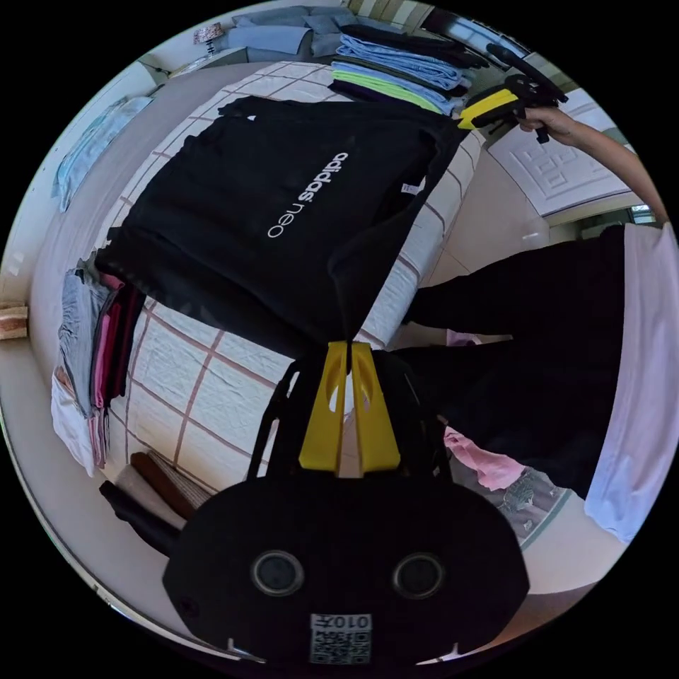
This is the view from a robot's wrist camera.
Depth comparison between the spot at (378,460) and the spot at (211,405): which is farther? spot at (211,405)
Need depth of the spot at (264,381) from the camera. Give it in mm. 344
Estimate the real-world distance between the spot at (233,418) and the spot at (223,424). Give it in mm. 27
